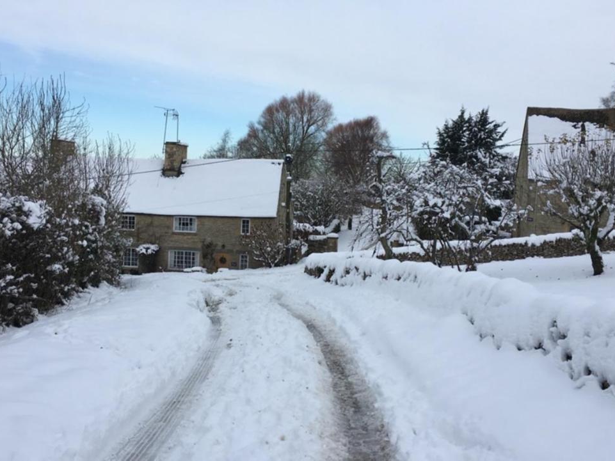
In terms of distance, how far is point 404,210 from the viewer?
16.6 metres

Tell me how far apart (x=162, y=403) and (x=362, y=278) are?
970 cm

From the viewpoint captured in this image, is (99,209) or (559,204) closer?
(99,209)

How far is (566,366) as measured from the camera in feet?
16.0

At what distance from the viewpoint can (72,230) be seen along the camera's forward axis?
13640 mm

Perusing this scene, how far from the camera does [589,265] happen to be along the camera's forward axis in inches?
828

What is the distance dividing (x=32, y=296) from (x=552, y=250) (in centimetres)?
2248

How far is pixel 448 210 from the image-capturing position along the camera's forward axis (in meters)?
14.6

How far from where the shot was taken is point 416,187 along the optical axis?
53.0ft

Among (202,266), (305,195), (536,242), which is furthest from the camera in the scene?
(305,195)

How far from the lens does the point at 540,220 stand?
32.7m

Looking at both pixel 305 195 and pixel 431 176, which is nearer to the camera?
pixel 431 176

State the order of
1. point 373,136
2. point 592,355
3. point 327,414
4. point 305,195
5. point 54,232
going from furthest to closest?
1. point 373,136
2. point 305,195
3. point 54,232
4. point 327,414
5. point 592,355

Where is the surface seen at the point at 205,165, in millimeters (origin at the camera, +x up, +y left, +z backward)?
(5207, 8123, -39978)

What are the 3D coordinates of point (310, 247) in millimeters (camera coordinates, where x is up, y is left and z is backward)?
(-1339, -194, -40677)

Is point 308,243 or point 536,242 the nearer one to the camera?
point 536,242

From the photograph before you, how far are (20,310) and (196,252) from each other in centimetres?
2527

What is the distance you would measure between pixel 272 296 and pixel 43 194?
290 inches

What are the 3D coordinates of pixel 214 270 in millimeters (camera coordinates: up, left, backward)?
(-2775, 6549, -35114)

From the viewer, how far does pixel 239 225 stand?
36035mm

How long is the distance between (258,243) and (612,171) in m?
21.8

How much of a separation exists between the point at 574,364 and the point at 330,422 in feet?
8.05

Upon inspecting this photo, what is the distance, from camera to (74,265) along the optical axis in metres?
14.1
